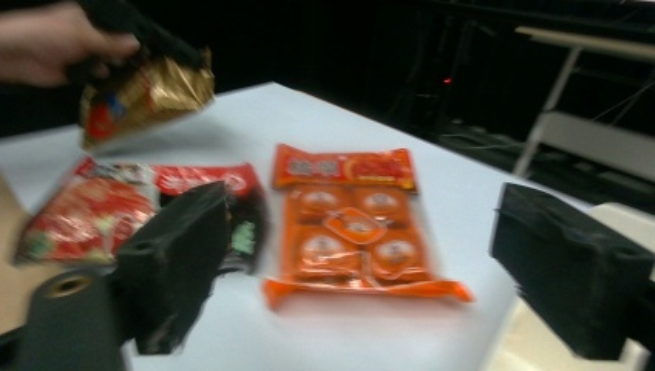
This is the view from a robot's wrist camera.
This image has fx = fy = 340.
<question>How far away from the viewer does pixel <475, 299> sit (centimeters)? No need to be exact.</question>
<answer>30 cm</answer>
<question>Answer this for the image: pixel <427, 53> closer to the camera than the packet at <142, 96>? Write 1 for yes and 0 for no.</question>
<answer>0</answer>
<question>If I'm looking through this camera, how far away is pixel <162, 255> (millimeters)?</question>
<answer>63 mm</answer>
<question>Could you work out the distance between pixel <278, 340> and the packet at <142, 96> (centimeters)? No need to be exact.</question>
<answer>34 cm</answer>
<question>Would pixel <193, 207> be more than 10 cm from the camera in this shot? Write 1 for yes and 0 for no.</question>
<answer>0</answer>
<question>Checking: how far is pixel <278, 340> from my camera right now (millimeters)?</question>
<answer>251 mm</answer>
